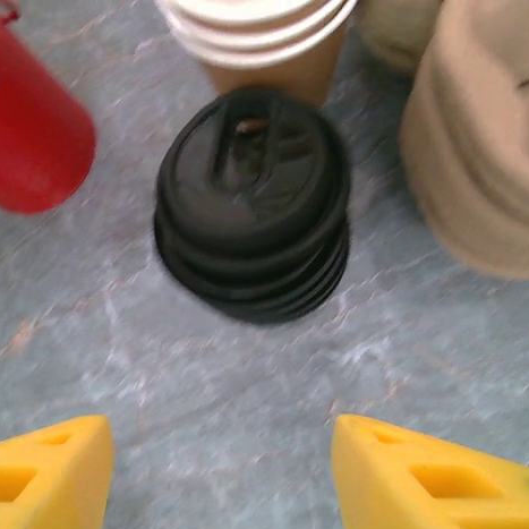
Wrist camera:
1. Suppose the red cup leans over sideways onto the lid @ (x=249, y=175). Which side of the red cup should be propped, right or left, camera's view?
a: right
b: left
a
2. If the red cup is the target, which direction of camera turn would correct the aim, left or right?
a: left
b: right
a
